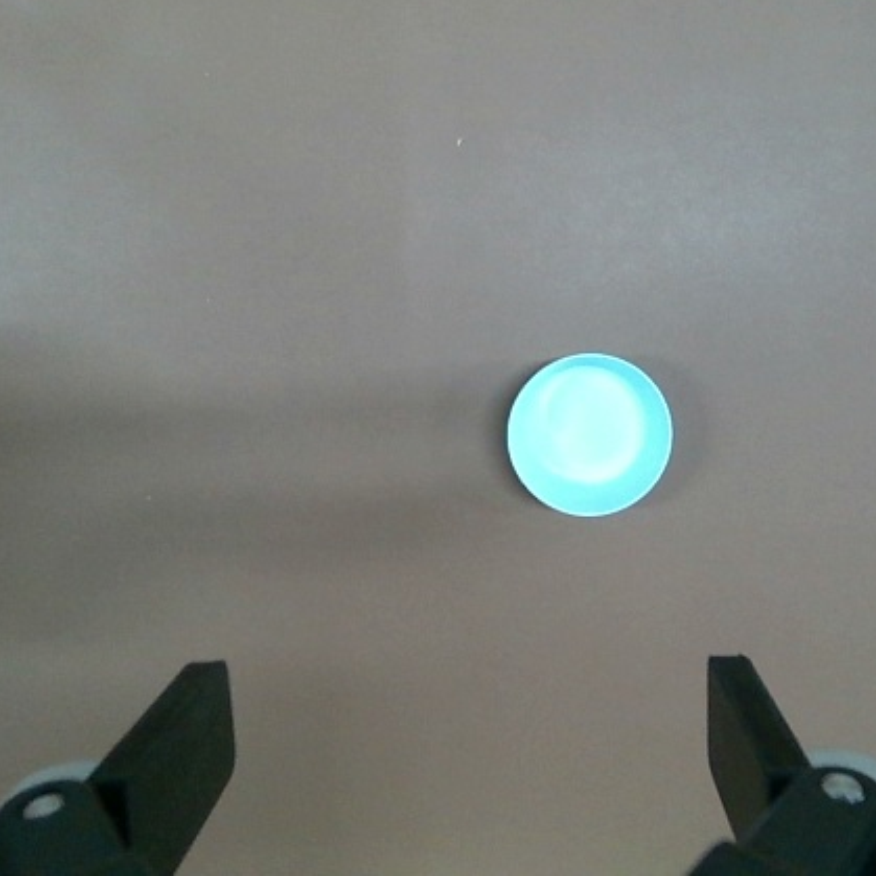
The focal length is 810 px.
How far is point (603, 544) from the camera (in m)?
0.62
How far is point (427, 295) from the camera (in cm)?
60.6
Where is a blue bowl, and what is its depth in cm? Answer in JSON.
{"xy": [590, 435], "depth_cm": 61.0}
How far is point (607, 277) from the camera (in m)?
0.60
